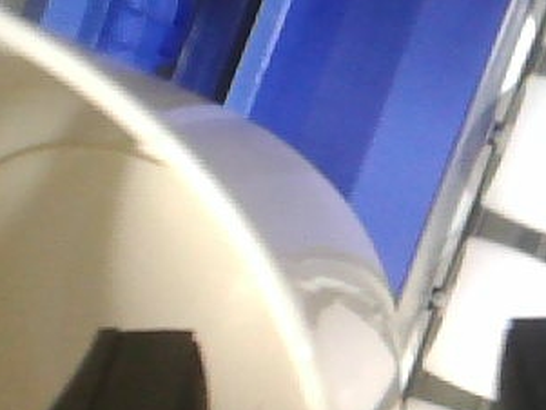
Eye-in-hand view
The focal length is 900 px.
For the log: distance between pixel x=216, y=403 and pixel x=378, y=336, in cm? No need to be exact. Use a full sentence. The vector from pixel x=216, y=403 to pixel x=378, y=336 has a length of 7 cm.
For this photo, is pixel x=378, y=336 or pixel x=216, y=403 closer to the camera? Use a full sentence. When pixel x=378, y=336 and pixel x=216, y=403 are compared by distance to the camera, the closer is pixel x=378, y=336.
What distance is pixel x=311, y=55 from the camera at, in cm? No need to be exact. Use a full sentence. In this image, the depth of pixel x=311, y=55 is roughly 65 cm.
